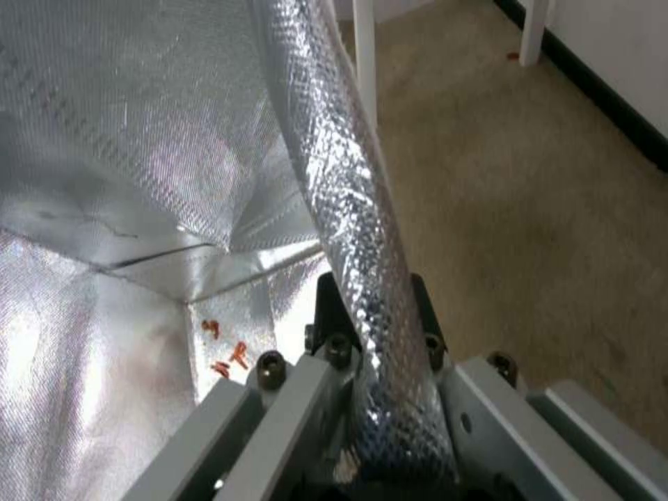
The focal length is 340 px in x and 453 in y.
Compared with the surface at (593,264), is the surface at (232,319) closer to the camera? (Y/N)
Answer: Y
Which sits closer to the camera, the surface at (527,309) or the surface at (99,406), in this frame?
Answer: The surface at (99,406)
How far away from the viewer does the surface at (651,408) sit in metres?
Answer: 0.564 metres
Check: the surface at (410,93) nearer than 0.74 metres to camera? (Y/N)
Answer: N
